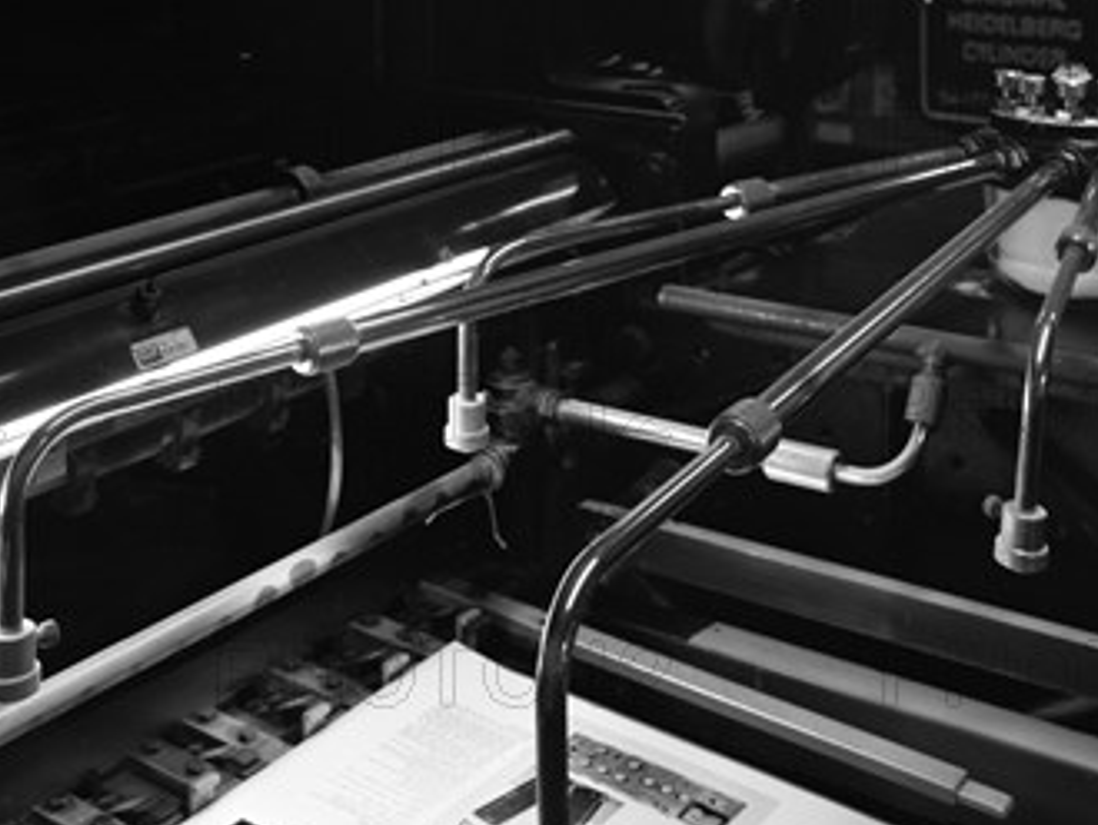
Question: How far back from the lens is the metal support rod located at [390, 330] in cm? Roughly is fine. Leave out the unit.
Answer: 154

